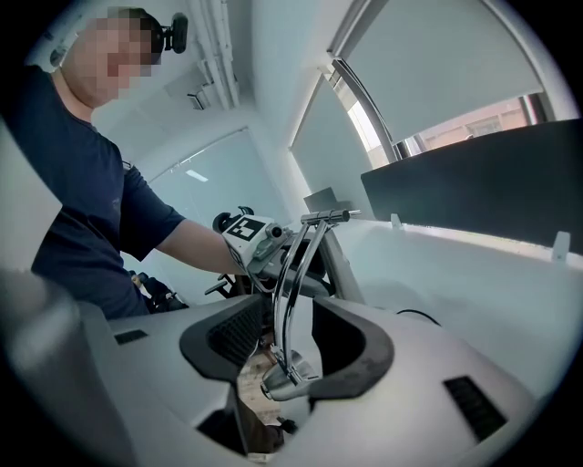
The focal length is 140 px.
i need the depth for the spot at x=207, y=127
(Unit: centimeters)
165.3

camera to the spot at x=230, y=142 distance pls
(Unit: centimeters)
175.6

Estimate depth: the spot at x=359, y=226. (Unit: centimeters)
72.8

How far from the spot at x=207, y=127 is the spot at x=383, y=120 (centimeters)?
235.5

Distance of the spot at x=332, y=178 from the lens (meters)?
1.196

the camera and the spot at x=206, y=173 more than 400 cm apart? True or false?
false

